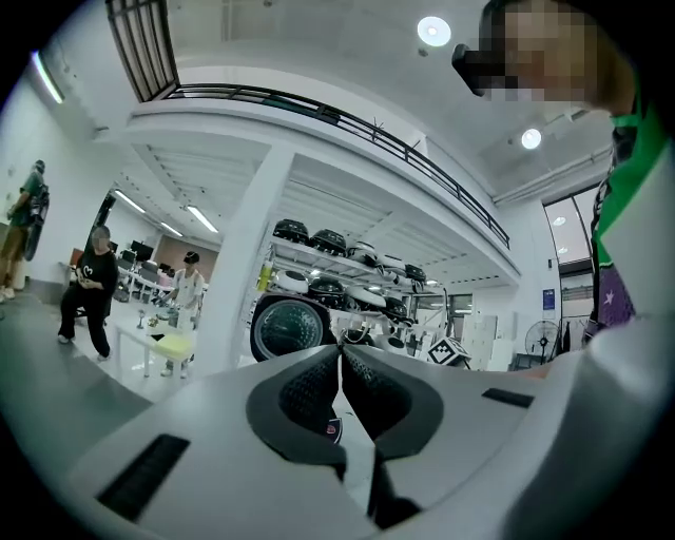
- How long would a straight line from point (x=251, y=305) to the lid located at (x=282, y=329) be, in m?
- 0.68 m
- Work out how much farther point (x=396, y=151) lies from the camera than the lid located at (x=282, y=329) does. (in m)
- 1.54 m
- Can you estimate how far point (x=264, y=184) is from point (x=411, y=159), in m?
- 2.24 m
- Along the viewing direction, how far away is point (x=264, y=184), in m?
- 1.07 m
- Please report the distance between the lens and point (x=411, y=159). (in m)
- 2.05 m
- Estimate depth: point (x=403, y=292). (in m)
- 2.20 m
